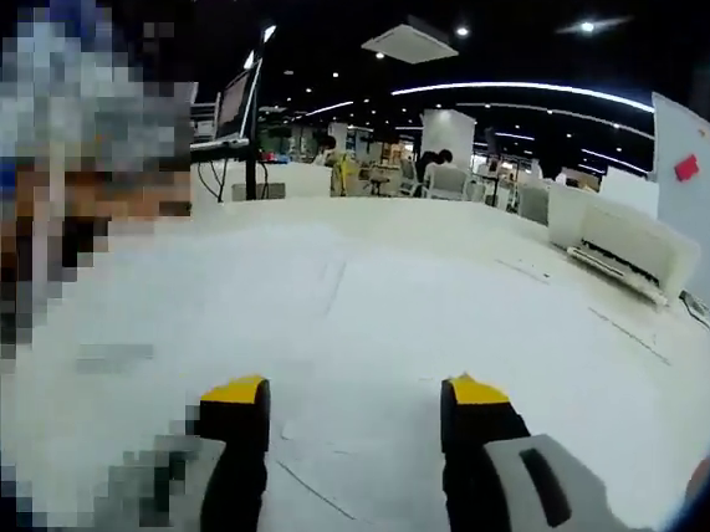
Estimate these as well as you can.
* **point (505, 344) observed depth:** 16.2 cm
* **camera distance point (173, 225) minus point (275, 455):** 26.6 cm
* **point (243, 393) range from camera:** 8.6 cm
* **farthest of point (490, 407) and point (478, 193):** point (478, 193)
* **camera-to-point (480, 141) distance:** 551.0 cm
